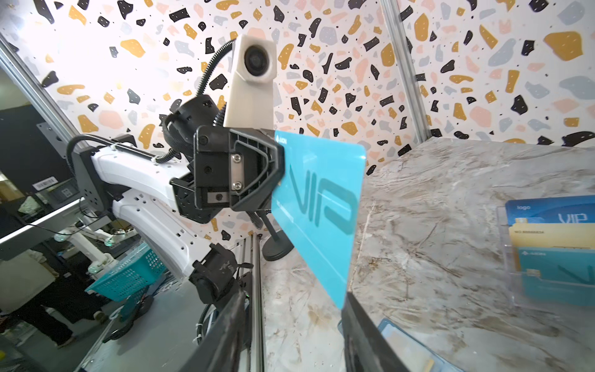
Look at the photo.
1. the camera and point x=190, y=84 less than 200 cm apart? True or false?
True
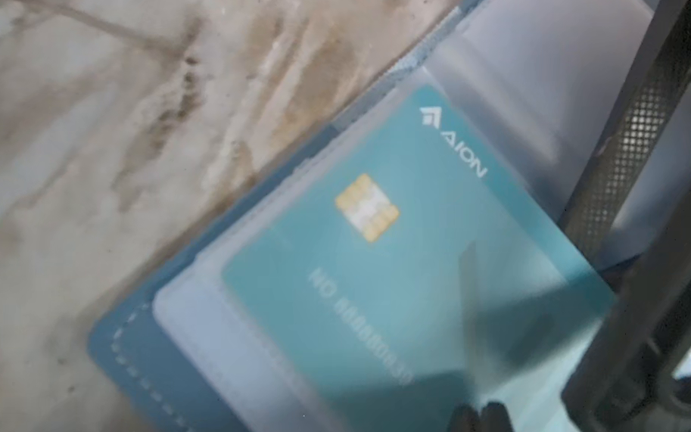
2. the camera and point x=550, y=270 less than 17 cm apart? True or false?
True
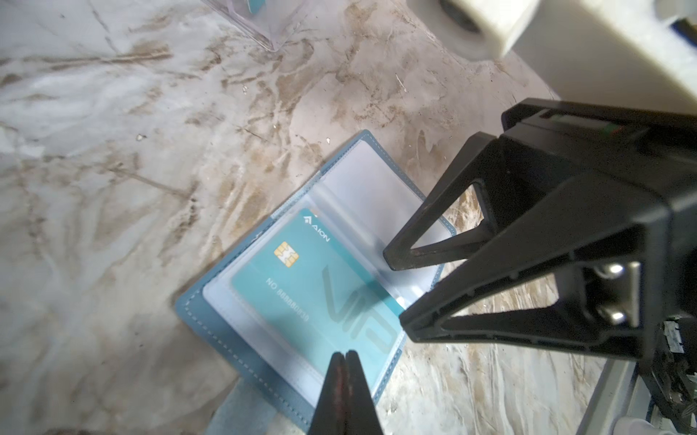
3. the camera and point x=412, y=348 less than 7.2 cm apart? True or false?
False
